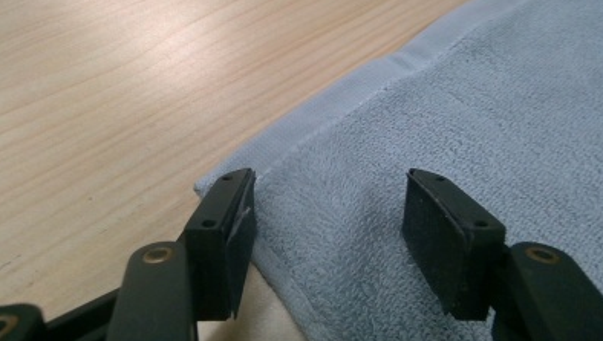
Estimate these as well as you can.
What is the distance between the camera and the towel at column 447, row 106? 13.7 cm
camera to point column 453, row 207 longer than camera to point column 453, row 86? No
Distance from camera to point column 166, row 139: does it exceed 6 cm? Yes
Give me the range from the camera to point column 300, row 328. 8.5 cm
